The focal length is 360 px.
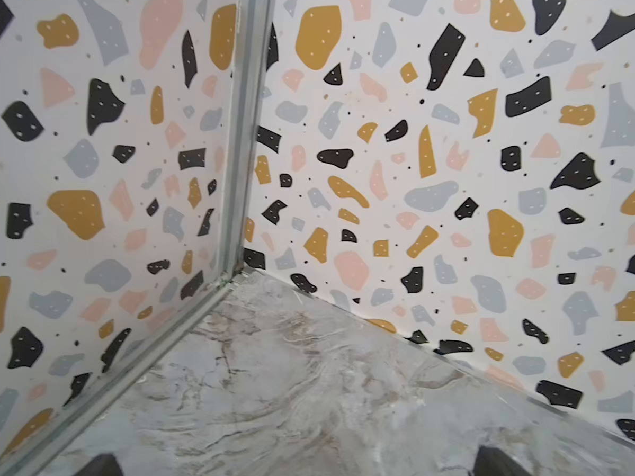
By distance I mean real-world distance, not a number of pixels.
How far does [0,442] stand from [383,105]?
52.7cm

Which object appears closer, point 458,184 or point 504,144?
point 504,144

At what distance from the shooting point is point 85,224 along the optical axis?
33.6cm

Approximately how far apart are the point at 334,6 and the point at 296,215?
25.3 centimetres

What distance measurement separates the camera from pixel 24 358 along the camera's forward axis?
311 millimetres

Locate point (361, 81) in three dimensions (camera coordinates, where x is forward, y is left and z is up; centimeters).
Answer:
(45.8, -5.3, 17.6)

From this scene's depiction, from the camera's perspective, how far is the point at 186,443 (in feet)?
1.069

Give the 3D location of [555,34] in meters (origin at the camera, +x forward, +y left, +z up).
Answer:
(0.386, -0.234, 0.186)

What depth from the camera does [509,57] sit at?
404mm

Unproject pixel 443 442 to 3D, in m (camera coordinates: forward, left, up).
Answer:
(0.397, -0.143, -0.220)

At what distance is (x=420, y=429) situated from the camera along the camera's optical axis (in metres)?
0.404

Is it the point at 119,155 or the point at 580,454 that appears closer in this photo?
the point at 119,155

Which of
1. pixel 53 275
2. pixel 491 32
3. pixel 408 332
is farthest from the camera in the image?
pixel 408 332

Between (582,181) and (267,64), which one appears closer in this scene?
(582,181)

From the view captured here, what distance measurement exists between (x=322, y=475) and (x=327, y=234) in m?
0.309

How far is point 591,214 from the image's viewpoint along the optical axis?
42.8 cm

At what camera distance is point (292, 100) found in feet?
1.618

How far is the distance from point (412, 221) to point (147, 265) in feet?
1.154

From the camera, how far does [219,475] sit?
0.309 meters

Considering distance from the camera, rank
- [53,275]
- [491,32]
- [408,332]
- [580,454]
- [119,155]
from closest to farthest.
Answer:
[53,275] → [119,155] → [491,32] → [580,454] → [408,332]

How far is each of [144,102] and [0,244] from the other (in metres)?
0.176

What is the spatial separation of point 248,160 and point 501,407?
468 millimetres

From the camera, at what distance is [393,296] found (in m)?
0.548
